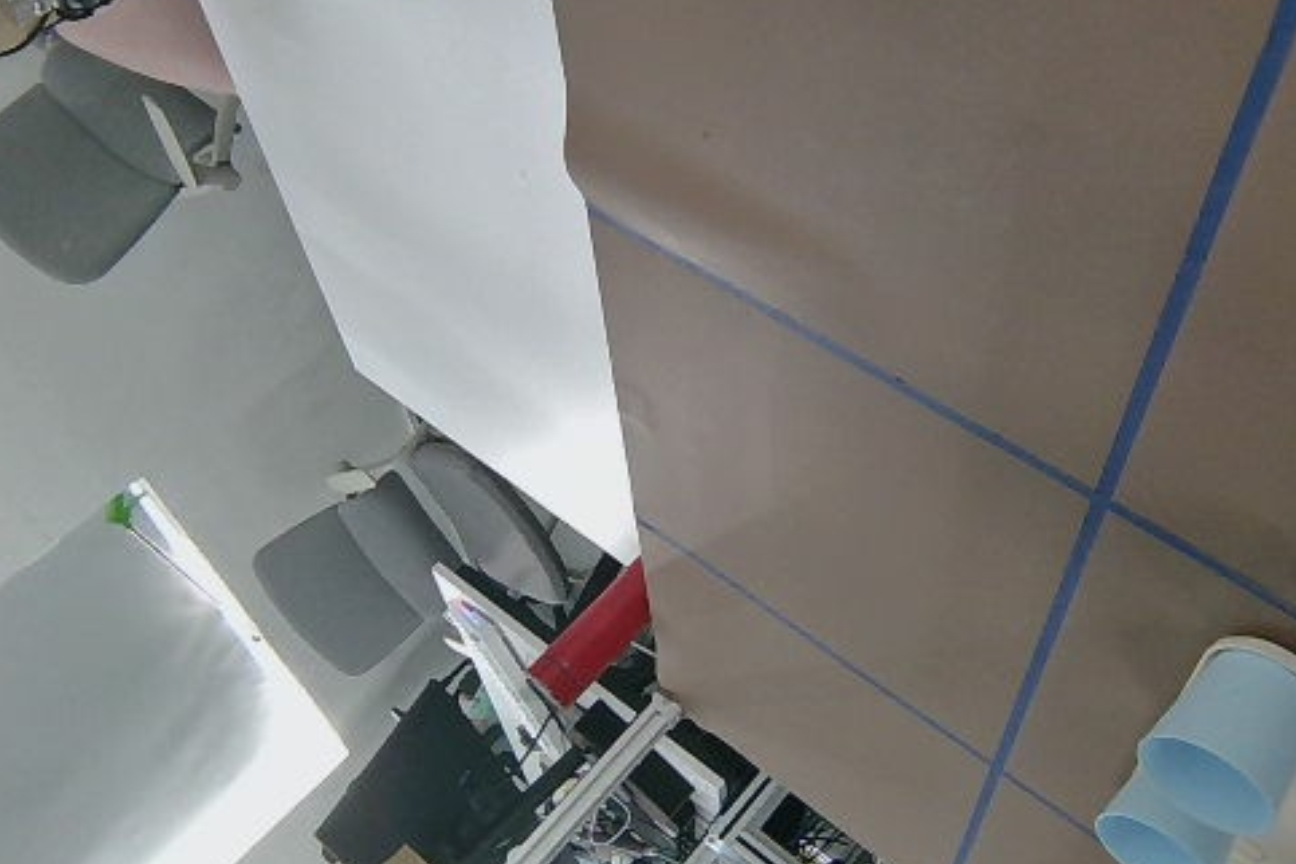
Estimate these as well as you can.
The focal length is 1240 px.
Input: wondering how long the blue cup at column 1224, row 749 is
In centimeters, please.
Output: ~9.6cm
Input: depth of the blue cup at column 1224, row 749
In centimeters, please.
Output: ~64.2cm
